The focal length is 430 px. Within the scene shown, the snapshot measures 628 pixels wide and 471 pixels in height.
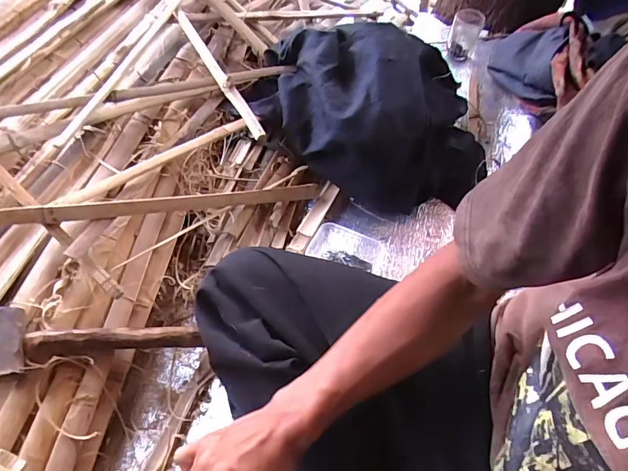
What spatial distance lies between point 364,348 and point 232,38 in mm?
701

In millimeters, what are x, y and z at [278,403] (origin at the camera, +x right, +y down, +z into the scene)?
(-34, 162, 415)

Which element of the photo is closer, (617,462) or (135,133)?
(617,462)

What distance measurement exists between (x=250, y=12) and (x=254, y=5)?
25mm

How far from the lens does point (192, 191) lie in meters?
0.681

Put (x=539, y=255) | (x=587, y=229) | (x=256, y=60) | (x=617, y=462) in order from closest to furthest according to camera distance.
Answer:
(x=617, y=462) → (x=587, y=229) → (x=539, y=255) → (x=256, y=60)

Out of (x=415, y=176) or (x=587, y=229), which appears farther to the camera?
(x=415, y=176)

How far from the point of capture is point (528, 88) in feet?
2.926

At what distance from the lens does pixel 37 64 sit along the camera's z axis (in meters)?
0.705

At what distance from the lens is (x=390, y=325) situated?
39.7cm

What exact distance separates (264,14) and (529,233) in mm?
741

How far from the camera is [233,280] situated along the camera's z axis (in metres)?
0.486

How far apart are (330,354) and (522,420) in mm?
173

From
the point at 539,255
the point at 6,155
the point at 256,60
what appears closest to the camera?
the point at 539,255

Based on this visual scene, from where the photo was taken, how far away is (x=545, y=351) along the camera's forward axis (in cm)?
30.7

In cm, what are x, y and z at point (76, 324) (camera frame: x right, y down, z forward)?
(-30.0, 11.2, 54.5)

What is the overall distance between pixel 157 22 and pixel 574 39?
2.565 feet

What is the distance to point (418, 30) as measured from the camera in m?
1.078

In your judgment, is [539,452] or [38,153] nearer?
[539,452]

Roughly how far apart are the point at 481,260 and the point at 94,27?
2.594ft

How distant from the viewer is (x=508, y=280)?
0.347 metres

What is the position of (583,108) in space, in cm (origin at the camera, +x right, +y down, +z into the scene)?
(17.3, -8.1, 27.7)

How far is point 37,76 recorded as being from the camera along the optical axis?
0.695m
